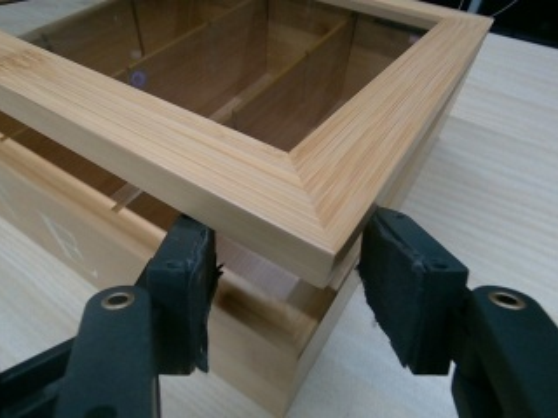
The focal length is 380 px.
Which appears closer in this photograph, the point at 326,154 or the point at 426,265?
the point at 426,265

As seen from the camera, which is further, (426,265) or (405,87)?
(405,87)

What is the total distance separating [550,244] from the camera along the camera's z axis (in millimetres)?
230

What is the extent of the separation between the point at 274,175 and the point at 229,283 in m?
0.032

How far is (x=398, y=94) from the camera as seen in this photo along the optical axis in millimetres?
136

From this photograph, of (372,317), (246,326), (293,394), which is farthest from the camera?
(372,317)

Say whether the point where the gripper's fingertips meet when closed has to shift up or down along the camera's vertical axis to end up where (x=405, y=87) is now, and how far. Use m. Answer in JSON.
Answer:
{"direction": "up", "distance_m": 0.051}

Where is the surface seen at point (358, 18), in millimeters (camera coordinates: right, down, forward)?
(52, -126, 253)

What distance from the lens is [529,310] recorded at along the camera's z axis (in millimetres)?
65

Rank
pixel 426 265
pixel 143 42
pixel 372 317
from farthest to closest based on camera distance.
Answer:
pixel 143 42
pixel 372 317
pixel 426 265

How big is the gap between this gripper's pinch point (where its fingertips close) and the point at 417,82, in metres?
0.084

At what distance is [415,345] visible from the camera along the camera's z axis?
2.93 inches

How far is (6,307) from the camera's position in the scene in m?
0.182

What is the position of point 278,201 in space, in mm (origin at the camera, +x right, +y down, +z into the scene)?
(0, -2, 81)

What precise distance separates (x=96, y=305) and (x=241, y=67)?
10.28 inches

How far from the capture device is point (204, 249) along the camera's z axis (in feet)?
0.262

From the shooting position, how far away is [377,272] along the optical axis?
8.7 centimetres

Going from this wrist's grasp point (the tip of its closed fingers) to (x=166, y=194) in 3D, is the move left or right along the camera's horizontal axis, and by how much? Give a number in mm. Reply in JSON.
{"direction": "left", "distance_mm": 30}

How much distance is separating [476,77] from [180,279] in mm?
371

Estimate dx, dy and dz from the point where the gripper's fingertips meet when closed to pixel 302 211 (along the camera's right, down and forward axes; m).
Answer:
(0.002, -0.006, -0.033)

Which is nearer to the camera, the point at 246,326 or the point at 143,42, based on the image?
the point at 246,326

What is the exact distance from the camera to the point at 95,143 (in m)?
0.094

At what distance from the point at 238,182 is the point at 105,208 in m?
0.060

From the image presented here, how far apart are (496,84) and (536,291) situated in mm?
216

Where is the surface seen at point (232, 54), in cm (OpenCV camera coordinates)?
(-3.4, -11.3, 27.6)

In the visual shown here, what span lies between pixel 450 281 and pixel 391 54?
0.732 ft

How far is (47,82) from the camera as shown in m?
0.110
